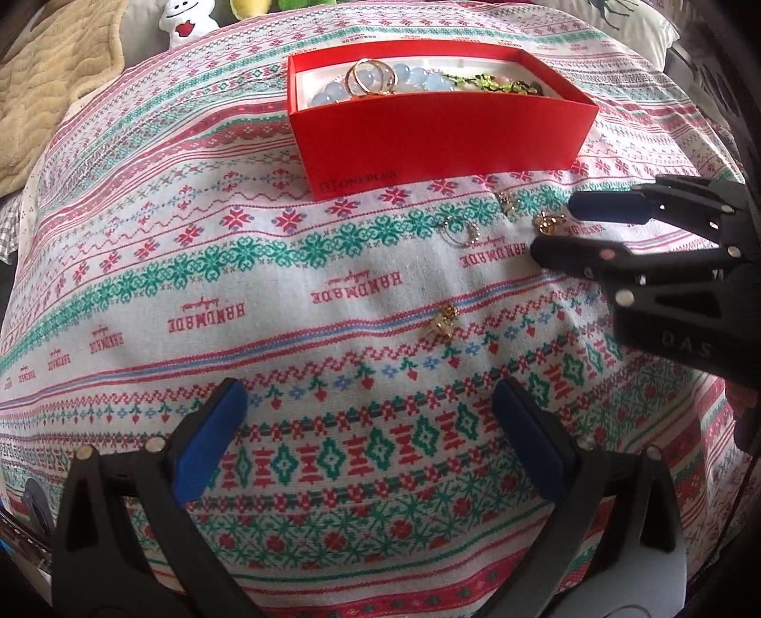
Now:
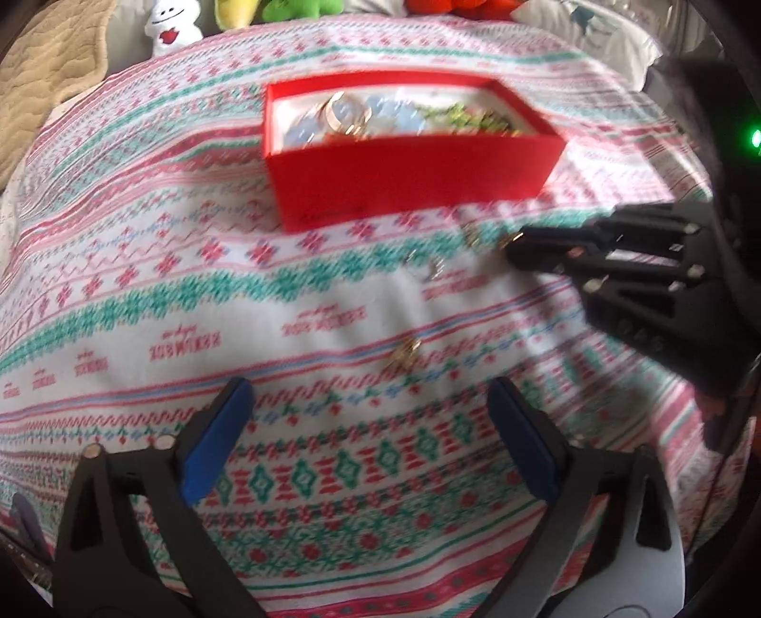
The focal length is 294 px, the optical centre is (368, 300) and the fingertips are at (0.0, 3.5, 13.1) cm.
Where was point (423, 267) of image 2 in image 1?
[460, 233]
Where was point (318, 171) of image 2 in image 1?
[347, 131]
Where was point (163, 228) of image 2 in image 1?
[185, 200]
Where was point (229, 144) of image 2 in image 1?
[252, 119]
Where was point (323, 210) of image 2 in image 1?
[352, 175]
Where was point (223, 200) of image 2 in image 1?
[247, 171]
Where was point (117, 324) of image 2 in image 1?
[135, 297]
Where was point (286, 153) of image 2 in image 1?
[313, 110]
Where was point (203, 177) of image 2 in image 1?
[226, 150]
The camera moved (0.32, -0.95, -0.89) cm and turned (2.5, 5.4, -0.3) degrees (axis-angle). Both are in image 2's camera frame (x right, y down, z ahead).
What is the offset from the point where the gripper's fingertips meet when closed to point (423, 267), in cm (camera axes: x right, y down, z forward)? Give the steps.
Match in image 1: (460, 233)
Lens distortion: too large to triangulate
Depth ≈ 15.2 cm
Right of the camera = (x - centre x) * depth / focal length = (423 - 368) * 15.2 / 294 = 2.8 cm
Down from the camera = (y - centre y) * depth / focal length = (267 - 300) * 15.2 / 294 = -1.7 cm
Offset = (right, down, depth) - fingertips = (2.8, -1.7, 15.2) - (0.0, 3.5, 13.1) = (2.8, -5.2, 2.1) cm
Would the fingertips close on that exact spot? no
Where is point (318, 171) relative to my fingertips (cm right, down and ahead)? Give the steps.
Match in image 1: (347, 131)
Lens distortion: too large to triangulate
Depth ≈ 12.7 cm
Right of the camera ≈ -2.3 cm
Down from the camera ≈ -6.1 cm
Offset = (right, down, depth) - fingertips = (-2.3, -6.1, 12.7) - (0.0, 3.5, 13.1) = (-2.3, -9.6, -0.4) cm
Would the fingertips close on that exact spot? no
